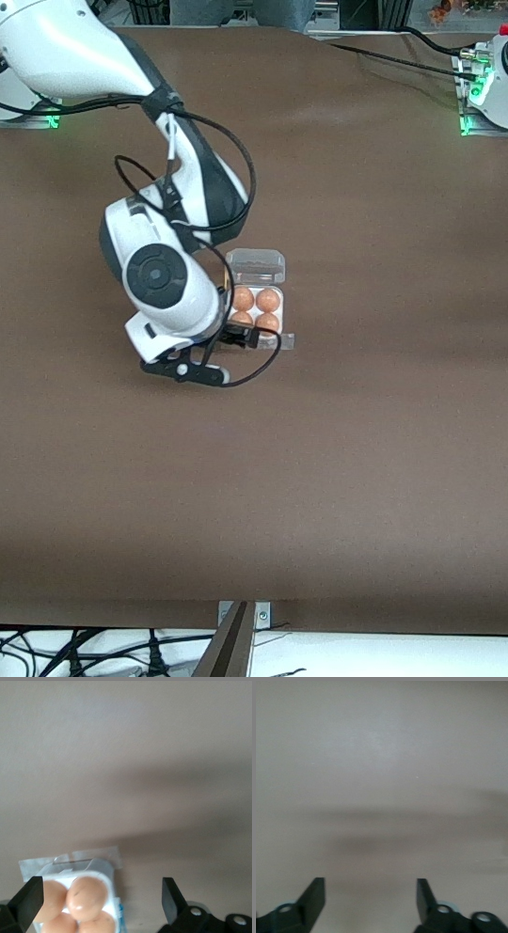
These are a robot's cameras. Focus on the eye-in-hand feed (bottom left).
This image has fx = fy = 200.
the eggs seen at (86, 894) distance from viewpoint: 21 cm
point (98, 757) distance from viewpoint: 22 cm
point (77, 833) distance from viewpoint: 24 cm
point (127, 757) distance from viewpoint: 22 cm
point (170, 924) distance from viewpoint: 9 cm
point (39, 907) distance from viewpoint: 14 cm
